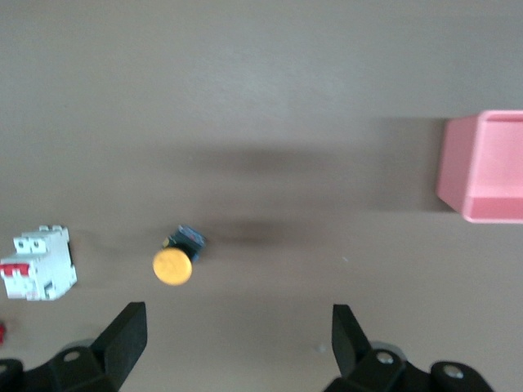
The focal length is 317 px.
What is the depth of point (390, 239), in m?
0.40
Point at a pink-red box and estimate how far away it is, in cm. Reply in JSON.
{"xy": [483, 166], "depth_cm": 37.1}
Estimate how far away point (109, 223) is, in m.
0.39
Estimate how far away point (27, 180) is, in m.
0.38
